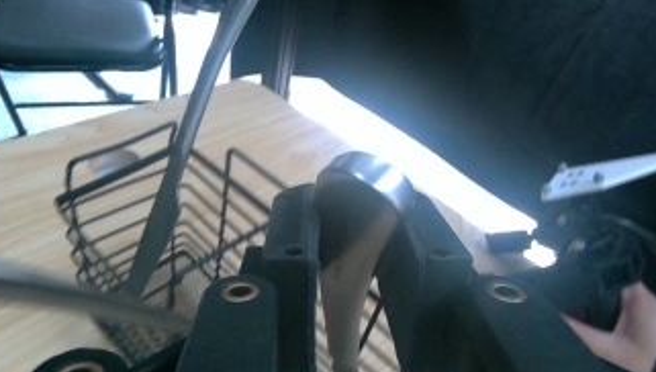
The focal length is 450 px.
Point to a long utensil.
(184,129)

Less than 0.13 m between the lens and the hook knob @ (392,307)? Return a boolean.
No hook knob visible.

